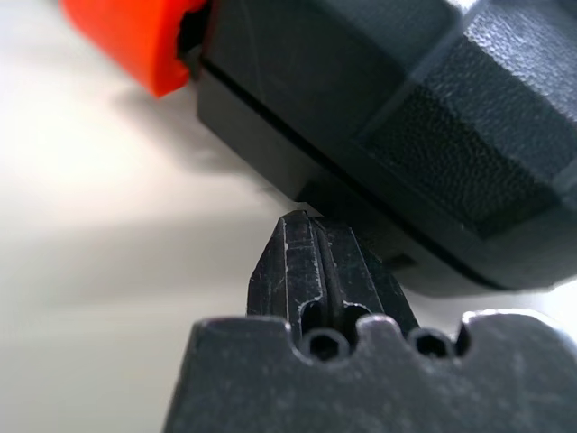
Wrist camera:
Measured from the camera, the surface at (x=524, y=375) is 5 centimeters away.
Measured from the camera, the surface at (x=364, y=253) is 7 centimeters away.
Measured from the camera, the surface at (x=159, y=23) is 7 centimeters away.
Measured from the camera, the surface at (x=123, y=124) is 11 centimeters away.
